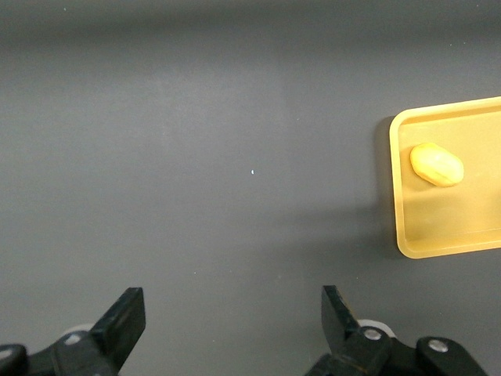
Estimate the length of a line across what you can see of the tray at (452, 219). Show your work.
True size ≈ 26.2 cm
Opposite edges: (444, 105), (454, 253)
Size in pixels = sqrt((454 - 444)^2 + (253 - 105)^2) = 148 px
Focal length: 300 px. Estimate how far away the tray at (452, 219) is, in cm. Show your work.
Depth = focal length * true size / size in pixels = 300 * 26.2 / 148 = 53.1 cm
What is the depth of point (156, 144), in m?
0.539
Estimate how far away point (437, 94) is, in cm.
52.6
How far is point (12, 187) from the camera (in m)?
0.549
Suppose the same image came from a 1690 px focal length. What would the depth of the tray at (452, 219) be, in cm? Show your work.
Depth = focal length * true size / size in pixels = 1690 * 26.2 / 148 = 299.2 cm
